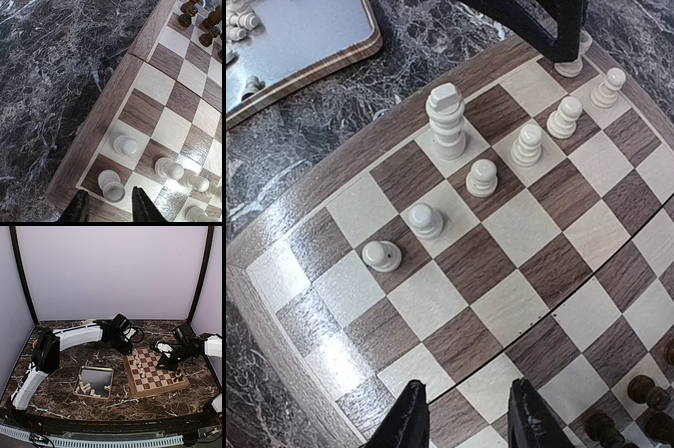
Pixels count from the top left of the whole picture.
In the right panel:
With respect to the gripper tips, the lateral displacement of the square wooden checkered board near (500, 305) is 1.6 centimeters right.
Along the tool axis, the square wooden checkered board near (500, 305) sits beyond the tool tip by 6.6 centimeters.
